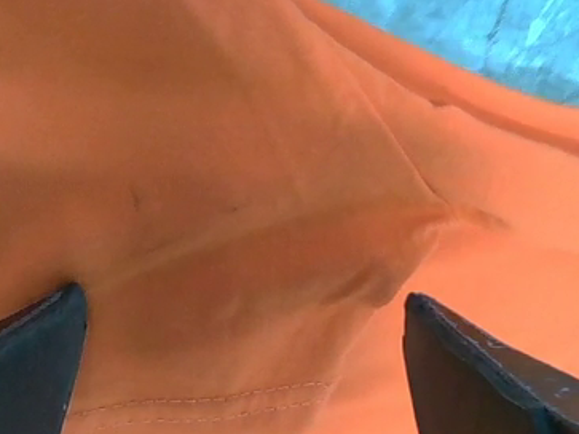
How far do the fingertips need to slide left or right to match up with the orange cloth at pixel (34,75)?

4.3 centimetres to the left

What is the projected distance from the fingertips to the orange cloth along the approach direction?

2.6 centimetres

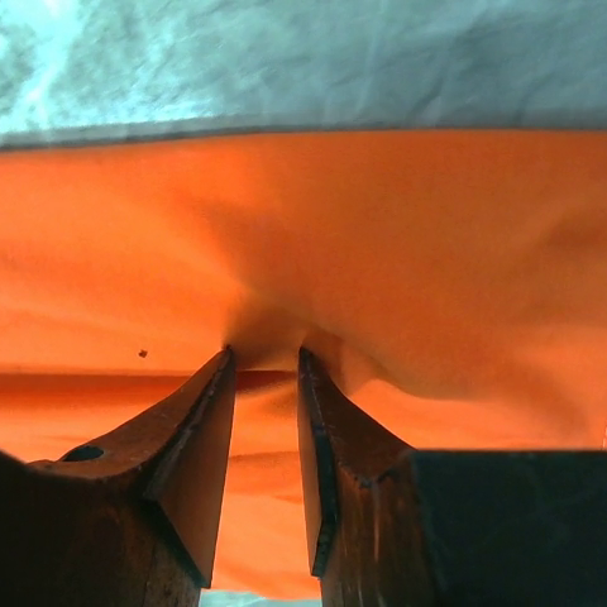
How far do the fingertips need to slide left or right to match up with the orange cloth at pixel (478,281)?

5.3 centimetres to the right

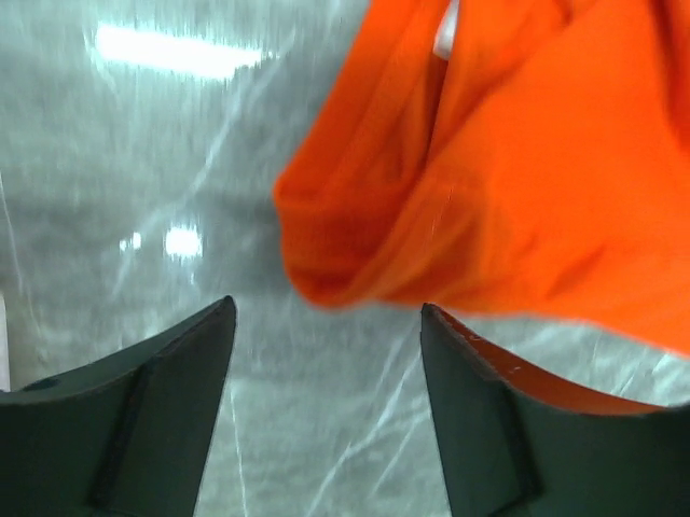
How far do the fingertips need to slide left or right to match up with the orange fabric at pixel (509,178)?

7.0 centimetres to the right

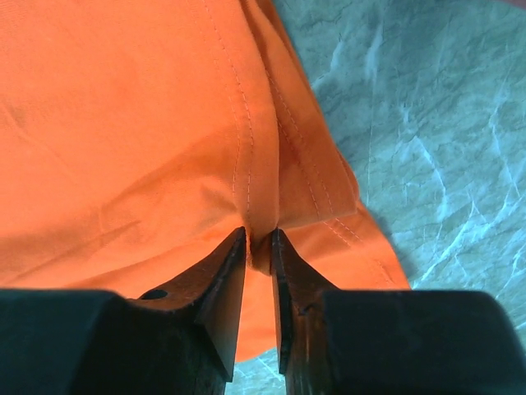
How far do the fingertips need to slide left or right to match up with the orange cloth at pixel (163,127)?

4.2 centimetres to the left

